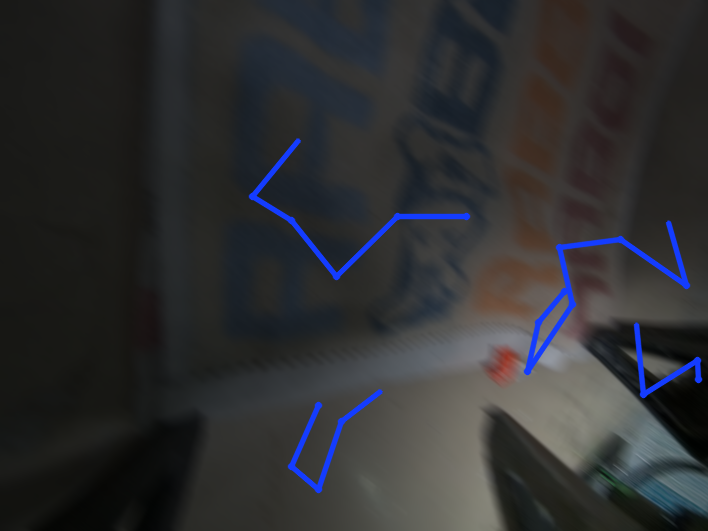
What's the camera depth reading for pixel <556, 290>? Approximately 17.9 cm
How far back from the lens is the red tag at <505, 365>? Approximately 18.5 cm
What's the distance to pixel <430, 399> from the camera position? Approximately 16.6 cm
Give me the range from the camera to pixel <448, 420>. Approximately 18.1 cm
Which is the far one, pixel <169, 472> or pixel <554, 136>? Pixel <554, 136>
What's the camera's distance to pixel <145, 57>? Approximately 6.9 cm
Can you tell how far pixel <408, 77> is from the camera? Approximately 10.0 cm
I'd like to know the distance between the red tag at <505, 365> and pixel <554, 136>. Approximately 12.4 cm
